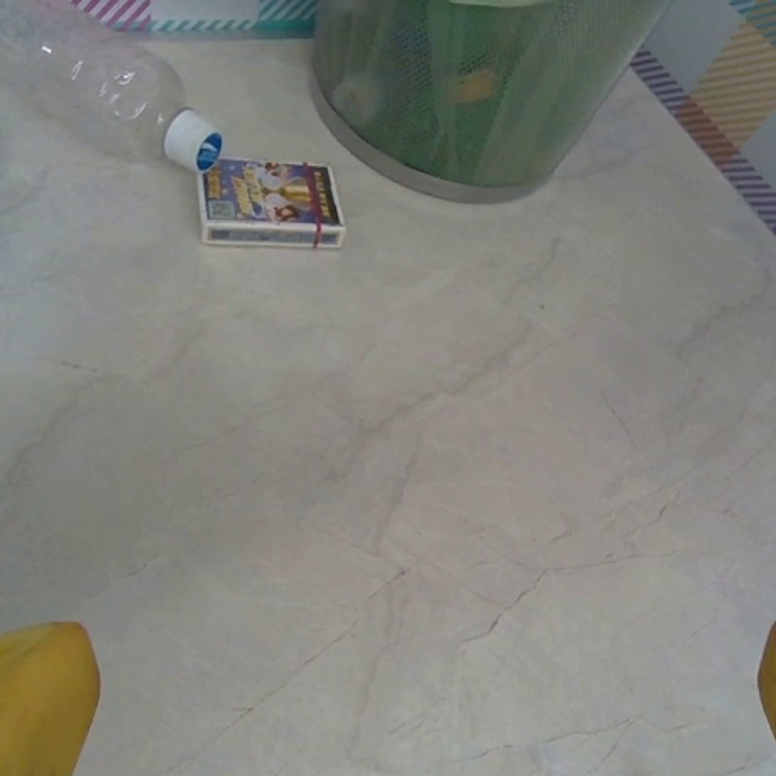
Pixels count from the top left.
Q: Hey, can you tell whether the gripper is left or right of the white cap at (191, 139) in this picture?
A: Right.
Q: Should the gripper move up or down in the image if it needs to get away from the white cap at (191, 139)?
A: Down.
Q: are the fingers sitting to the right of the small printed box at (252, 202)?
A: Yep.
Q: Along the gripper's pointing axis, does a displacement of 22 inches bring the fingertips beyond the plane level with the white cap at (191, 139)?
A: Yep.
